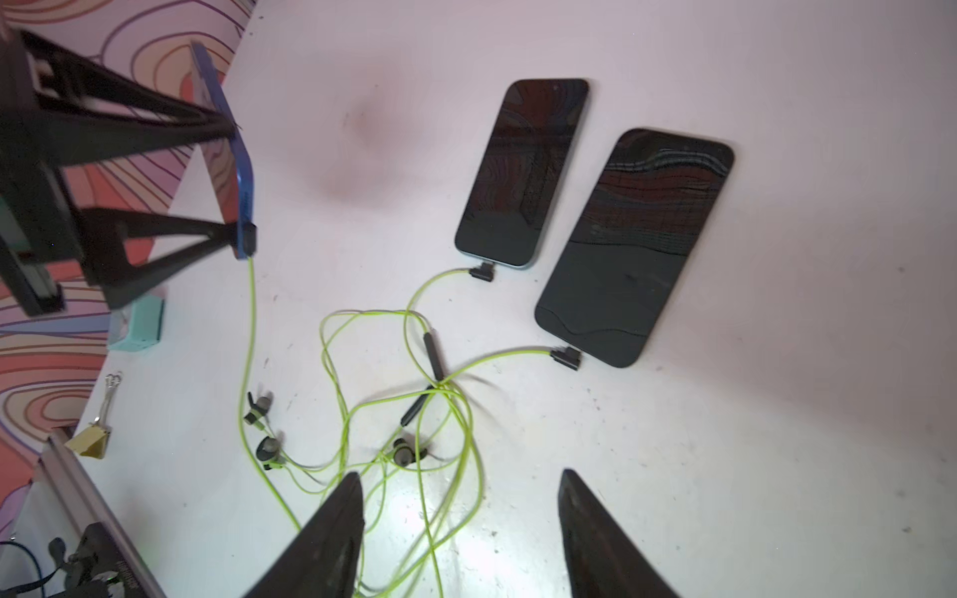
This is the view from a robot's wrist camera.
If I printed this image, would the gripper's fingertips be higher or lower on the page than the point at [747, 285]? The gripper's fingertips are lower in the image.
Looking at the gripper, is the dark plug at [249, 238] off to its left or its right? Left, I think.
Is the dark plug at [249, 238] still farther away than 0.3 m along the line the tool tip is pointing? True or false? false
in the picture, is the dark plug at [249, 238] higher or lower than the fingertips In the picture, the dark plug at [249, 238] appears higher than the fingertips.
